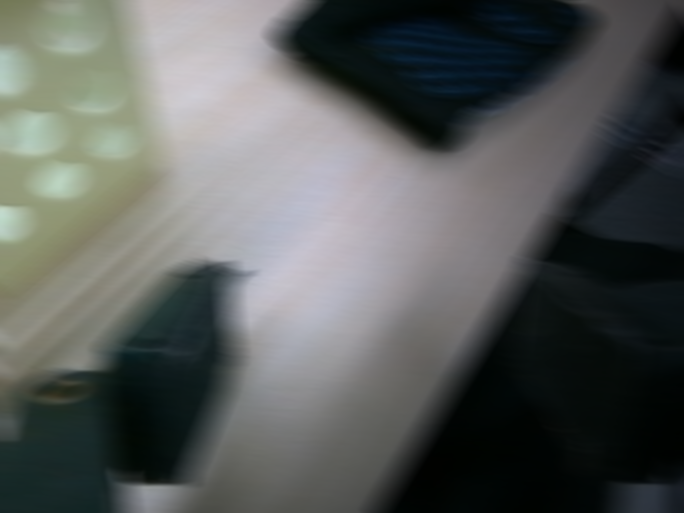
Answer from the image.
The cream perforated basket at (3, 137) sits 8.3 cm from the camera.
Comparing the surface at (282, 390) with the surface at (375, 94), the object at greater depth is the surface at (375, 94).
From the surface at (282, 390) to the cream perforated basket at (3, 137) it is 7.6 cm.
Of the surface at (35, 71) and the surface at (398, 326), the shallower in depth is the surface at (35, 71).
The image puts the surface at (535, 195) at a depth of 14.8 cm.
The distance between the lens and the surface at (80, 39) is 8.4 cm.
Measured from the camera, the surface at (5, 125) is 8.2 cm away.
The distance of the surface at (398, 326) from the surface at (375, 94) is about 7.8 cm.
